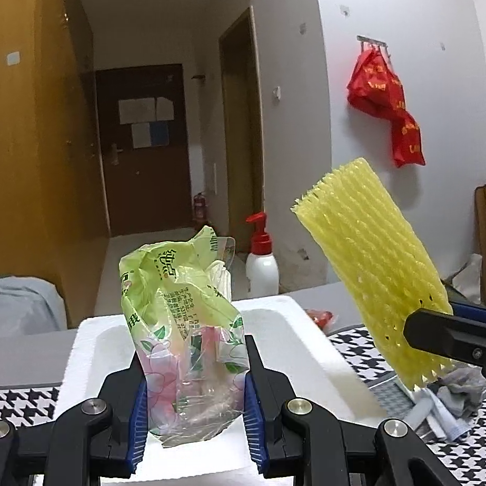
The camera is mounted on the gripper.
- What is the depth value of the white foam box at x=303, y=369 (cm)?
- 20.5 cm
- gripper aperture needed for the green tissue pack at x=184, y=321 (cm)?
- 3.7 cm
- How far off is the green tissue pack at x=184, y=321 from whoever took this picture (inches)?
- 4.2 in
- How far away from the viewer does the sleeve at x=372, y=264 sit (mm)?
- 120 mm
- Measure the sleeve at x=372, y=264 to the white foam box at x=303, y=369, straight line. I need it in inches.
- 4.4 in
